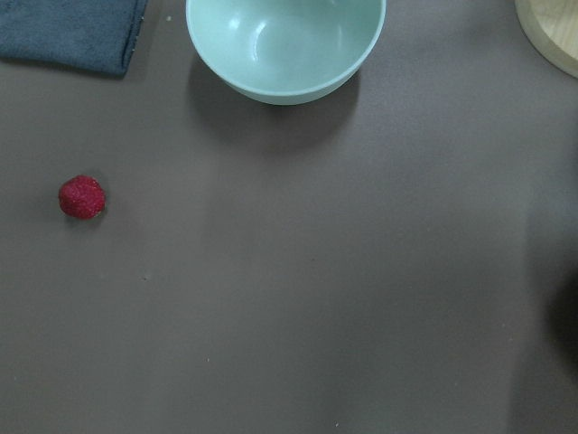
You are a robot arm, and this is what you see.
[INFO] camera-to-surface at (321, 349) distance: 11.7 inches
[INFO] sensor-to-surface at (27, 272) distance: 12.6 inches
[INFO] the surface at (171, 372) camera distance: 11.9 inches
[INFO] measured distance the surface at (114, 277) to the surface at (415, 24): 12.1 inches
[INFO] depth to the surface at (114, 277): 12.4 inches
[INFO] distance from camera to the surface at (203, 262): 12.3 inches
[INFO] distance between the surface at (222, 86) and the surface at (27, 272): 8.2 inches
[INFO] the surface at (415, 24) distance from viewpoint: 13.1 inches
